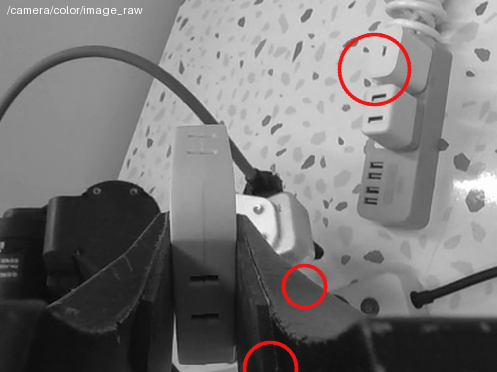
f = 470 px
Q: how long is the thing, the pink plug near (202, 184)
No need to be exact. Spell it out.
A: seven centimetres
